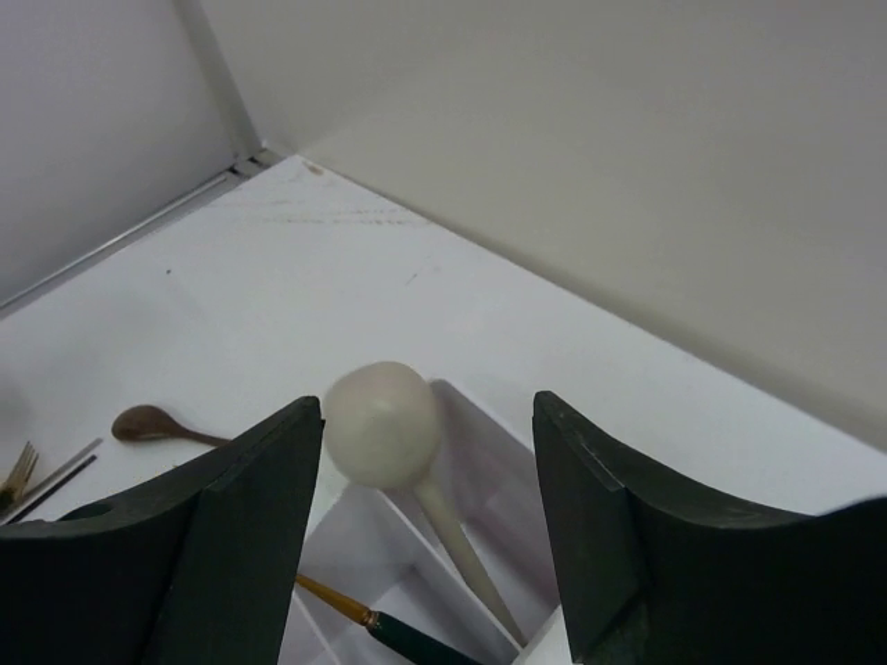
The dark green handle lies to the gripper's left.
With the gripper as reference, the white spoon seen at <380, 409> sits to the left.
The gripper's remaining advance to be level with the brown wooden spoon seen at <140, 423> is 5 in.
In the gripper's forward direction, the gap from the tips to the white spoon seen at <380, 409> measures 1 in.
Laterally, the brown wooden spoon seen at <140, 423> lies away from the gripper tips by 9 in left.
